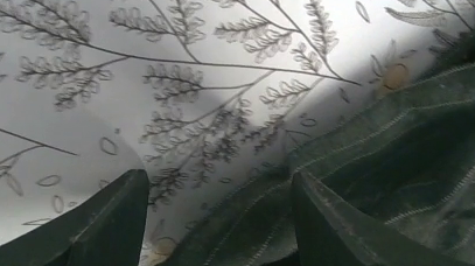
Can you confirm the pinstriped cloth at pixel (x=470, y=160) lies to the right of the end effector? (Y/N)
Y
